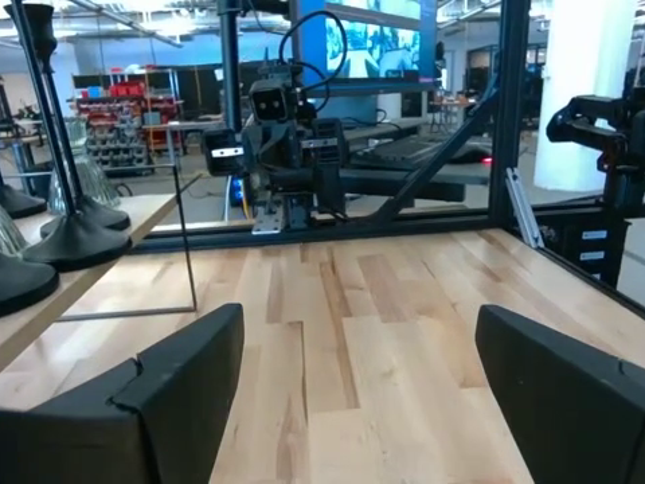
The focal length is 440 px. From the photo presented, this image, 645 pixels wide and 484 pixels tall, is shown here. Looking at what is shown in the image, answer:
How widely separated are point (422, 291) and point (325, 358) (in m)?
0.141

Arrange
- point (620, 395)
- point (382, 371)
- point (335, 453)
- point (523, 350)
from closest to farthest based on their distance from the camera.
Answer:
point (620, 395) < point (523, 350) < point (335, 453) < point (382, 371)

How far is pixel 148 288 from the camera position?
1.545 ft

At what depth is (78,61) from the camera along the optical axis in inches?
110.35

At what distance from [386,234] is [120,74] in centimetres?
286.4

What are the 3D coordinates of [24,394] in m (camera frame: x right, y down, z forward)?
(-0.223, 0.114, 0.322)

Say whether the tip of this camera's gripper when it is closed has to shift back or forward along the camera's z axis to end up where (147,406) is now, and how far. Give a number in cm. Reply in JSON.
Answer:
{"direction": "back", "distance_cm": 5.0}

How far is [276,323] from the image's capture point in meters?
0.397

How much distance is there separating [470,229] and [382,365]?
332 millimetres

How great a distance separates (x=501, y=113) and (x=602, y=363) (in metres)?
0.592

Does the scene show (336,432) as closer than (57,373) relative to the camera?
Yes

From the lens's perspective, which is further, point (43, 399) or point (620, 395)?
point (43, 399)

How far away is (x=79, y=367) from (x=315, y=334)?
0.193 m

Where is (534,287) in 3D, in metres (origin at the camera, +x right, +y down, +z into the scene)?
(0.211, 0.045, 0.432)

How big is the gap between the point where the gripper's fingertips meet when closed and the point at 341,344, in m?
0.263

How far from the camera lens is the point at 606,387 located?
6.5 centimetres

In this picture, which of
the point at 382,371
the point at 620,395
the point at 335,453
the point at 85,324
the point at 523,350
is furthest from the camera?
the point at 85,324

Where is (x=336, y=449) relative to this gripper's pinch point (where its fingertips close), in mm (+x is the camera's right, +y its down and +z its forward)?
(-1, 108, 156)

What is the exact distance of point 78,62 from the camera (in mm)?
2804

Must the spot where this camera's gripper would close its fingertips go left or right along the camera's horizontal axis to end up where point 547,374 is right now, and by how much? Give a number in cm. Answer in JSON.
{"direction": "right", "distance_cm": 3.1}

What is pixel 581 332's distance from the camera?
35.8cm

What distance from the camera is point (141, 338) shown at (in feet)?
1.261

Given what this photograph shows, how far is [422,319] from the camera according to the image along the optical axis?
0.392 m

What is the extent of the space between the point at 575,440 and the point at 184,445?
65 millimetres

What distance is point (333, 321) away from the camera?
395 millimetres

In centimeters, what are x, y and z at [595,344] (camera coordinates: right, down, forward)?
(21.6, 8.1, 34.1)

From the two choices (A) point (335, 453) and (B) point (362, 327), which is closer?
(A) point (335, 453)
